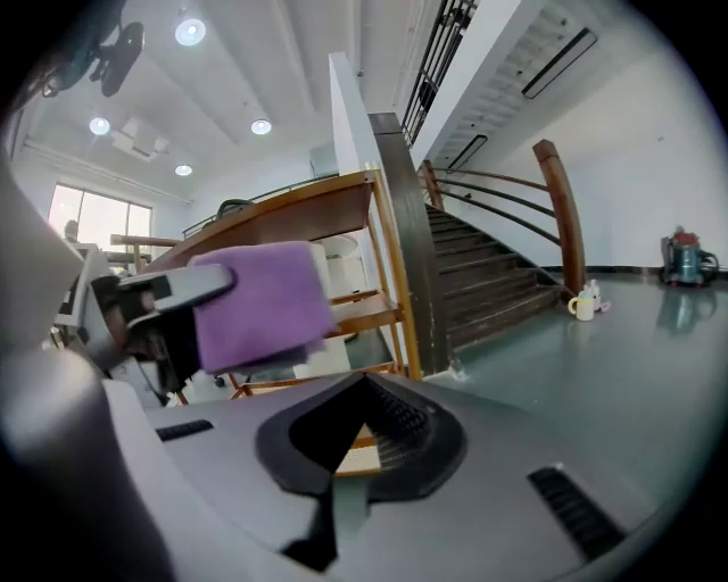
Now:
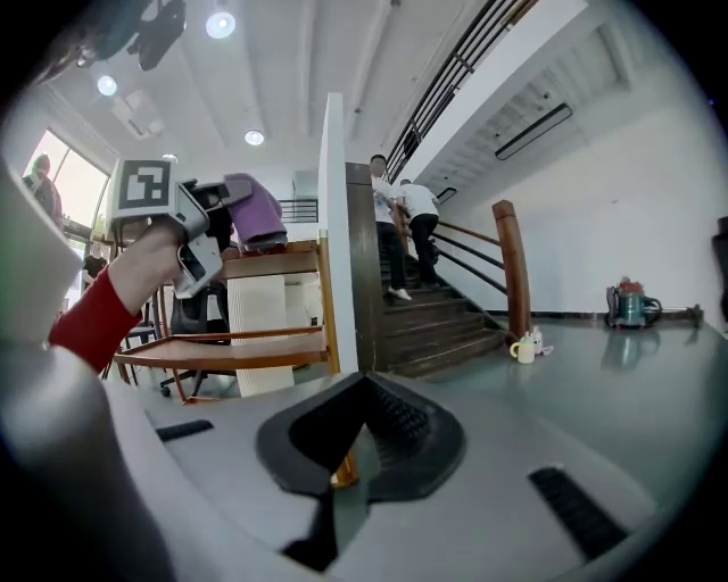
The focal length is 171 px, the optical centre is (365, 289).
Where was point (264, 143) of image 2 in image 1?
[273, 130]
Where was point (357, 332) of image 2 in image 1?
[412, 294]
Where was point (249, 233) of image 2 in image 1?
moved
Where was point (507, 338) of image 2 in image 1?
[563, 294]
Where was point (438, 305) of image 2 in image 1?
[488, 262]
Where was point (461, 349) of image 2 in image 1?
[518, 307]
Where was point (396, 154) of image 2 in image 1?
[412, 109]
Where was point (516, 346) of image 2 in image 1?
[575, 301]
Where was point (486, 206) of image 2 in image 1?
[521, 151]
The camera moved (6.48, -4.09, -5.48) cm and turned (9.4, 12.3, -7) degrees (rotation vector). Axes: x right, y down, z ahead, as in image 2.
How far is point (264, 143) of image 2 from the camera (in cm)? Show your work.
In image 1: (273, 130)
Lens distortion: too large to triangulate
Depth: about 385.1 cm
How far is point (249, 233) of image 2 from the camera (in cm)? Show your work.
In image 1: it moved, so can't triangulate
Depth: about 20.4 cm
